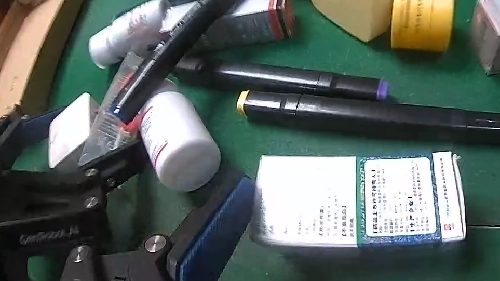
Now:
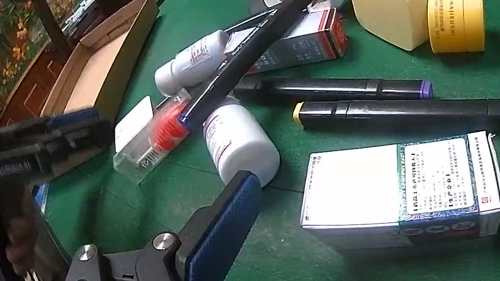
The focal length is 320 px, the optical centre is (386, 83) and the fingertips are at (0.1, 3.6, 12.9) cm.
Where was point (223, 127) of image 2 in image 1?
[159, 117]
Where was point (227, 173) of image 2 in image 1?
[165, 171]
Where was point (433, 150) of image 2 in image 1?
[395, 168]
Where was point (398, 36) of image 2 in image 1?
[355, 24]
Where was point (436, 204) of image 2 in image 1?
[397, 228]
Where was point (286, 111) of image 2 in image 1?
[229, 99]
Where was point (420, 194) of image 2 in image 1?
[380, 216]
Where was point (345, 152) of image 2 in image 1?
[297, 159]
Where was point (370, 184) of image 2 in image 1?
[326, 198]
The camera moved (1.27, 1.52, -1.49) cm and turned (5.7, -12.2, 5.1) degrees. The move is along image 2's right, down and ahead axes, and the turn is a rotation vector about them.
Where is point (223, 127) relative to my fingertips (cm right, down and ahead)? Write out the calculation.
Same point in image 1: (159, 117)
Lens distortion: too large to triangulate
Depth by eye ≈ 16.2 cm
Right of the camera ≈ -9.2 cm
Down from the camera ≈ 2.5 cm
From the fingertips = (right, down, depth) - fingertips = (-9.2, 2.5, 16.2) - (0.1, 3.6, 12.9) = (-9.3, -1.1, 3.3) cm
Between the fingers? no
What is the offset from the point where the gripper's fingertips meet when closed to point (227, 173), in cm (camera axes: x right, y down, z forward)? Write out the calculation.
Same point in image 1: (165, 171)
Lens distortion: too large to triangulate
Depth by eye ≈ 15.0 cm
Right of the camera ≈ -8.4 cm
Down from the camera ≈ 4.8 cm
From the fingertips = (right, down, depth) - fingertips = (-8.4, 4.8, 15.0) - (0.1, 3.6, 12.9) = (-8.5, 1.2, 2.1) cm
Between the fingers? no
